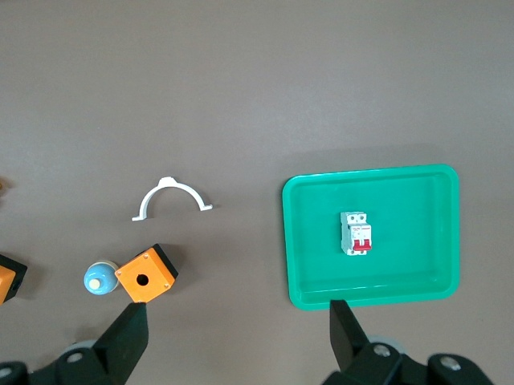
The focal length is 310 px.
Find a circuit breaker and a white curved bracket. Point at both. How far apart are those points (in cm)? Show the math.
Circuit breaker: pixel (356, 240), depth ≈ 54.0 cm
White curved bracket: pixel (166, 182), depth ≈ 57.7 cm
Offset across the image ≈ 35.6 cm
Depth offset = 57.7 − 54.0 = 3.7 cm
Total distance = √(offset across the image² + depth offset²) = √(35.6² + 3.7²) = 35.8 cm
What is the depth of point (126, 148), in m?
0.581
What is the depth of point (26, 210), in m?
0.591
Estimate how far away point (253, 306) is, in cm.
62.2
